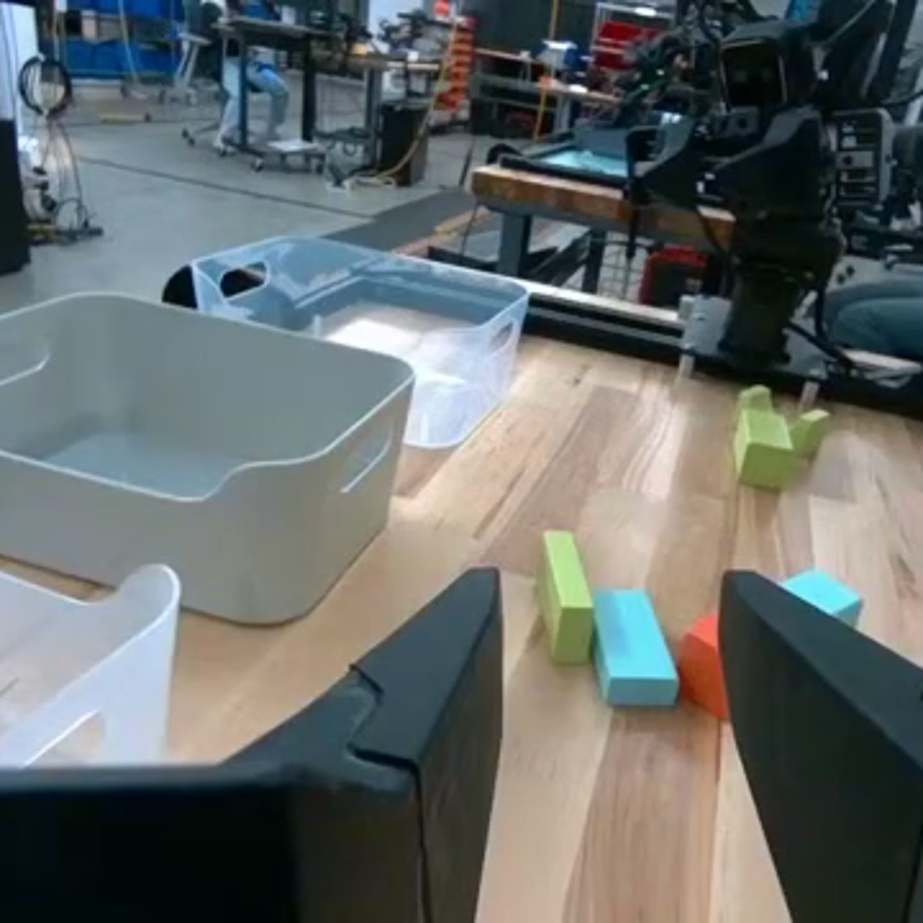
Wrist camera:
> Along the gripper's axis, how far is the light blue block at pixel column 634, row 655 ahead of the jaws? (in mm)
201 millimetres
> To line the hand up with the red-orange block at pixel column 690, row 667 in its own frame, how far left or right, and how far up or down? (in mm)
45 millimetres right, 139 millimetres down
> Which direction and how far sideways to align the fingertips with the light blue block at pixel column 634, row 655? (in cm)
2.1 centimetres right
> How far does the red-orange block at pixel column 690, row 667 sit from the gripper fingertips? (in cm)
24.7 centimetres
